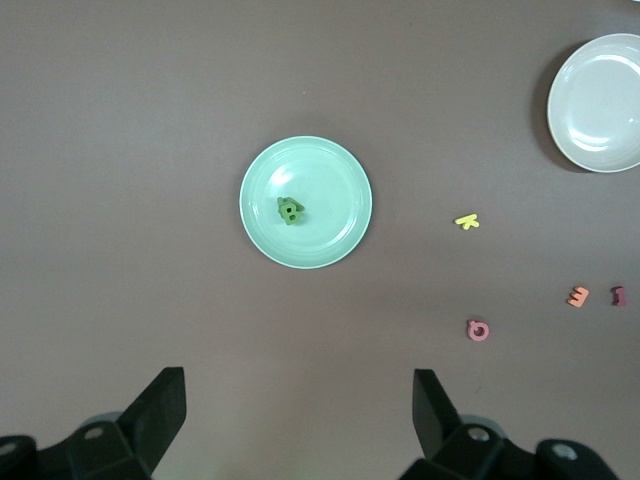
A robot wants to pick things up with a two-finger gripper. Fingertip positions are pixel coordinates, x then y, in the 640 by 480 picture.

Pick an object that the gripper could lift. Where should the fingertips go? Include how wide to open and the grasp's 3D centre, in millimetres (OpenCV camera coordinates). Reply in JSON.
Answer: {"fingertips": [[274, 193], [303, 223]], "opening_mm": 65, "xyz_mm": [-52, -55, 604]}

